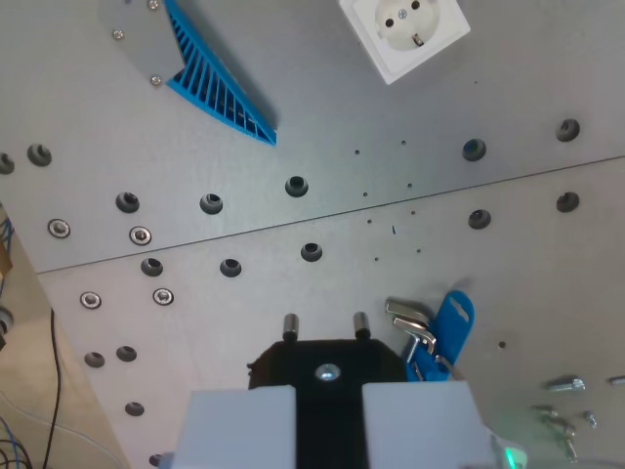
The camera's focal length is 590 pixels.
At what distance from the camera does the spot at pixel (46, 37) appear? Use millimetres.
The camera is 414 mm from the spot at pixel (46, 37).
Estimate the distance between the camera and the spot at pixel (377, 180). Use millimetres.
Roughly 467 mm from the viewpoint.
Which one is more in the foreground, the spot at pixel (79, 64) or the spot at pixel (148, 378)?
That's the spot at pixel (79, 64).
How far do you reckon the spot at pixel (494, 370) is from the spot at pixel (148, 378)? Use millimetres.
approx 321 mm
